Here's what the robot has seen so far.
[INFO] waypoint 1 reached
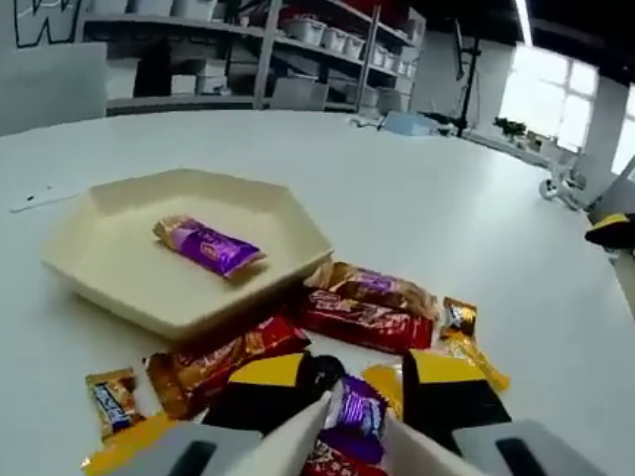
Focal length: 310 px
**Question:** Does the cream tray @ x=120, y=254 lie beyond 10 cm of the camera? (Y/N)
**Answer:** Y

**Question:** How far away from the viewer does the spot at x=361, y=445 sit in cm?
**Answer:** 9.5 cm

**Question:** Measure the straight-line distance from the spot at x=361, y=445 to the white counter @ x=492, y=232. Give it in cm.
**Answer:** 34.7 cm

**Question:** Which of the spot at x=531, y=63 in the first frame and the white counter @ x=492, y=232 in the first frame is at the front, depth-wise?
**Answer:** the white counter @ x=492, y=232 in the first frame

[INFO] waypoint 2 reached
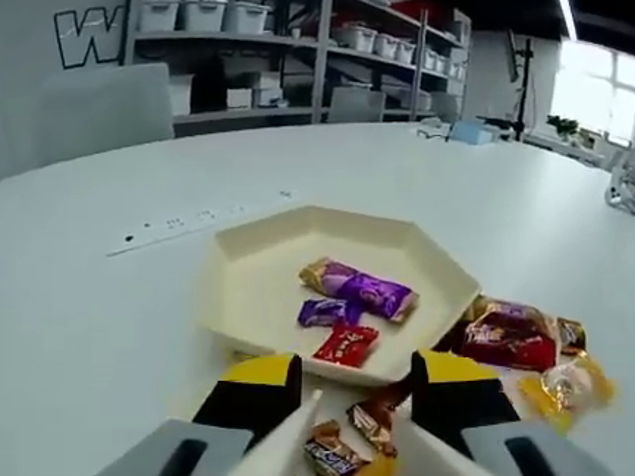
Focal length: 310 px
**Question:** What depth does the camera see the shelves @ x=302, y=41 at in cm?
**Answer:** 198.5 cm

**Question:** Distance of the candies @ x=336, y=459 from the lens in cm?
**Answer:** 11.5 cm

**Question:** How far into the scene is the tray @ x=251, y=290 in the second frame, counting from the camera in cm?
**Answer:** 23.8 cm

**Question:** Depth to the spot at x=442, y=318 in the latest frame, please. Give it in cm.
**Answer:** 20.8 cm

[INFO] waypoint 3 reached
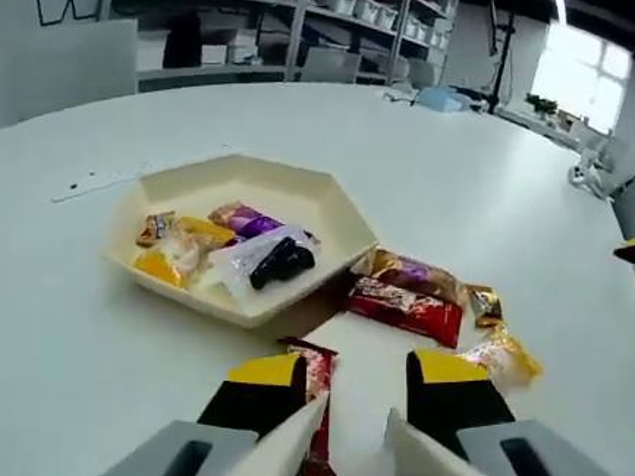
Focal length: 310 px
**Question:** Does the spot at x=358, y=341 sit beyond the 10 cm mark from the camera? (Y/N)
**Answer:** Y

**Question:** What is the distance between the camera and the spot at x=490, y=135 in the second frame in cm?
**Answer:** 118.1 cm

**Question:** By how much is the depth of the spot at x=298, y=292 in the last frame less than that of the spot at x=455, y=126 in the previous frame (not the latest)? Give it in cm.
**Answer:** 91.1 cm

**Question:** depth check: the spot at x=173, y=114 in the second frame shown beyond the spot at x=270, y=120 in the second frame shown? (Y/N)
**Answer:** N

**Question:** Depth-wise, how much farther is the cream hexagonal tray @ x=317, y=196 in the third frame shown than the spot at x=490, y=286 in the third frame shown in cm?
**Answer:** 5.9 cm

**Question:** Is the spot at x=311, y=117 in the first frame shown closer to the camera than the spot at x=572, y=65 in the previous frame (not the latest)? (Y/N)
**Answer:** Y

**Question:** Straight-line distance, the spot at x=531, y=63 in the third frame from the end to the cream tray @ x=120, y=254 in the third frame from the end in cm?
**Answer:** 576.2 cm

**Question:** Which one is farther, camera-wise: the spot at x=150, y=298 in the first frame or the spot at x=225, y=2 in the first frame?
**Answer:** the spot at x=225, y=2 in the first frame

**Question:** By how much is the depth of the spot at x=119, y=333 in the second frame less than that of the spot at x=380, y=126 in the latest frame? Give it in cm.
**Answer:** 47.2 cm

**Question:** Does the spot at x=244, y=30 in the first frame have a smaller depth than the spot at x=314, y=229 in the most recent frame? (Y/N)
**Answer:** N

